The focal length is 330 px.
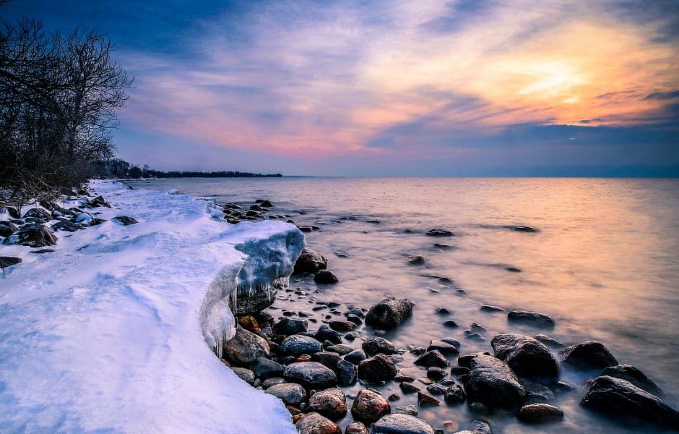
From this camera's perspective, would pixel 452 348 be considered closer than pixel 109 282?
No

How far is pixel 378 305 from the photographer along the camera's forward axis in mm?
5543

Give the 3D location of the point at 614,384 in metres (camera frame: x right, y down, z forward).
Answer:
(3.03, 1.84, 3.59)

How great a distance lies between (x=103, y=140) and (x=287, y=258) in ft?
85.4

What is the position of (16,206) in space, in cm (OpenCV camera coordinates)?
(-866, -28, 873)

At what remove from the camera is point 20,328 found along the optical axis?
7.48ft

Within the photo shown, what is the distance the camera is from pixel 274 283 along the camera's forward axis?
19.3 ft

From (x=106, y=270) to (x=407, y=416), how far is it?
13.5 feet

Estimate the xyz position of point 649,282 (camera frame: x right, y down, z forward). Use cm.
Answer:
(833, 176, 874)

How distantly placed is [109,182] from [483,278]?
66879 mm

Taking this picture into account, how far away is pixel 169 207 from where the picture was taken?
621 inches

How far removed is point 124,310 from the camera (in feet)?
8.62

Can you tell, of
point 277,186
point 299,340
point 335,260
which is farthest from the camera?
point 277,186

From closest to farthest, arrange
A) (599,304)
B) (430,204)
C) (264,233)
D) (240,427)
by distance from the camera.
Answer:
(240,427) < (264,233) < (599,304) < (430,204)

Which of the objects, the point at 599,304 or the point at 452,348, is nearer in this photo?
the point at 452,348

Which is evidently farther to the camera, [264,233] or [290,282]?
[290,282]

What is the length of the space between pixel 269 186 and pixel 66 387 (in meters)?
76.2

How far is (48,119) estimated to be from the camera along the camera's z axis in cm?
947

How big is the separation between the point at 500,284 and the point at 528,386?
191 inches

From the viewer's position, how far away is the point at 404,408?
3.25 metres

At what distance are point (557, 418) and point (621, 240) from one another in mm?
15882

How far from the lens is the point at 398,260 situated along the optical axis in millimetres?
10352

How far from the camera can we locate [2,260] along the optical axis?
17.5ft
